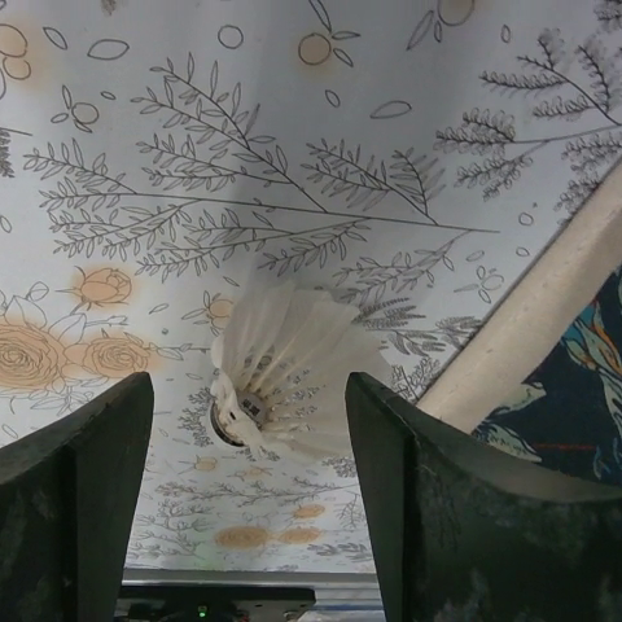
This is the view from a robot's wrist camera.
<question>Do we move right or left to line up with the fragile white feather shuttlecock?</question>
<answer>Right</answer>
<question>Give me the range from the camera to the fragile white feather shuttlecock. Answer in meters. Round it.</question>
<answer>0.20 m</answer>
